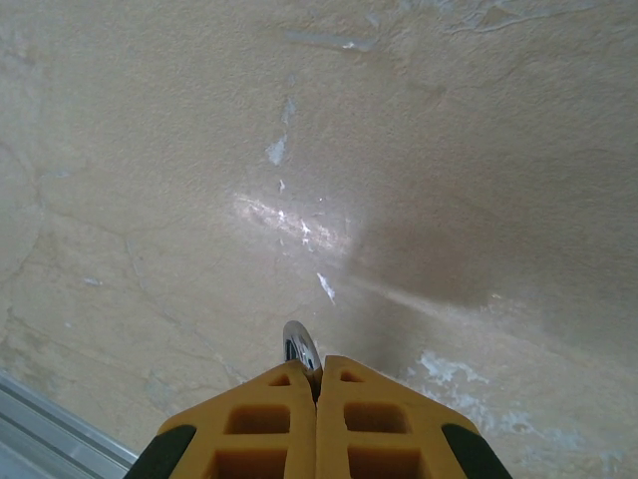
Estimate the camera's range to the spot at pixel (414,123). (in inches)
3.9 inches
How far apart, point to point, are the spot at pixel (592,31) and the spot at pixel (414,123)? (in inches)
1.5 inches
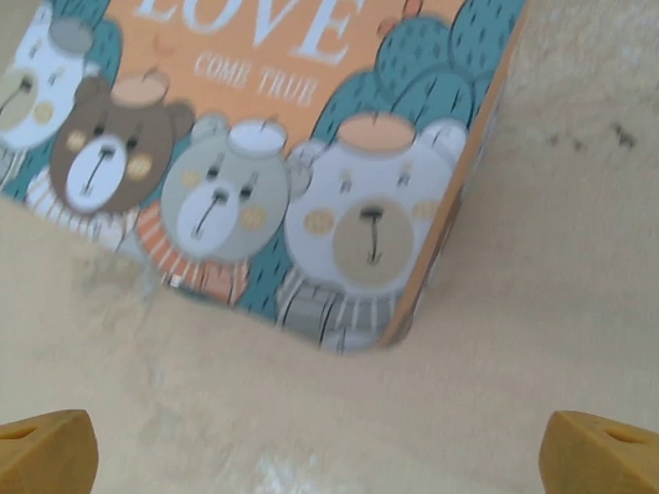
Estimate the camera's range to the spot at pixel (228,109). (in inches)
6.2 inches
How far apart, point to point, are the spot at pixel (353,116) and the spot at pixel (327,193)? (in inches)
1.0 inches
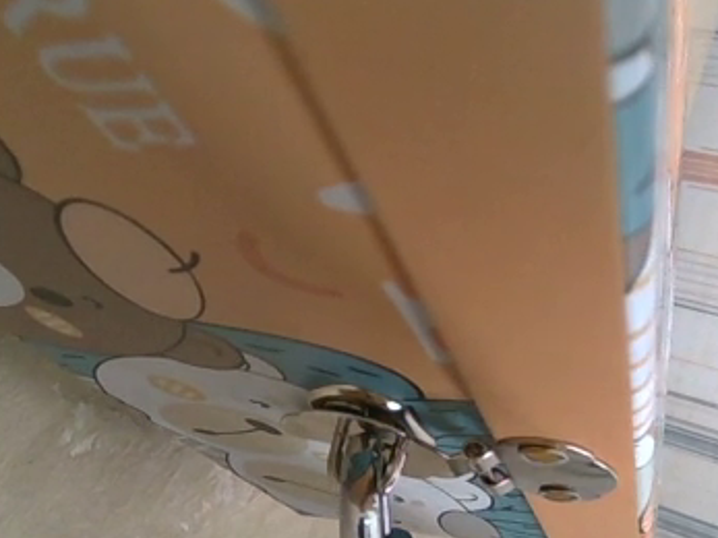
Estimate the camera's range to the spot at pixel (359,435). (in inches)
3.8 inches
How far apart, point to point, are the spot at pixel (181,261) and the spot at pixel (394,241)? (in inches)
1.0 inches
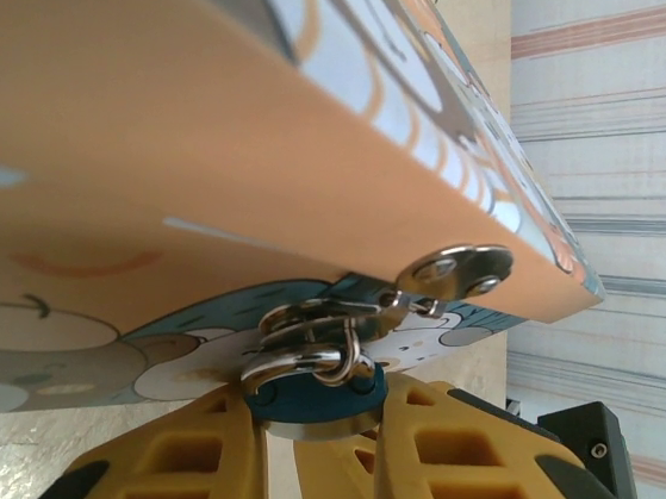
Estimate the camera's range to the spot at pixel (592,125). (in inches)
22.1 inches
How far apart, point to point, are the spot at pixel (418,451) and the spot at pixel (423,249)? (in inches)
1.4 inches
